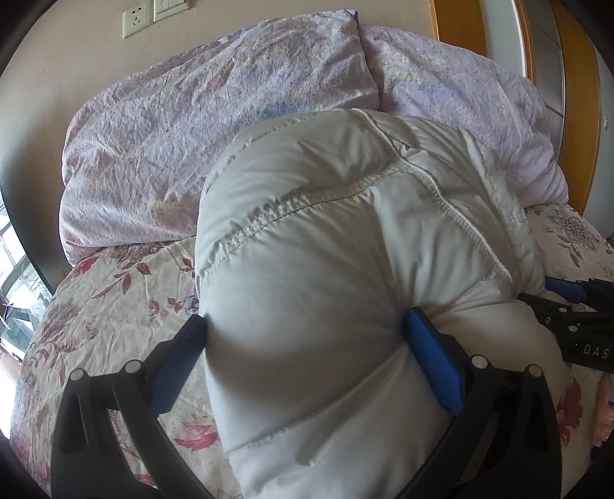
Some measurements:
**In terms of depth, which comes first from the camera: the point at (269, 419) or the point at (474, 148)?**
the point at (269, 419)

**For this image, determine the depth of the flowered bedsheet at (114, 307). Use centimeters.**
around 20.9 cm

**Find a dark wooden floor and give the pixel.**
no dark wooden floor in this image

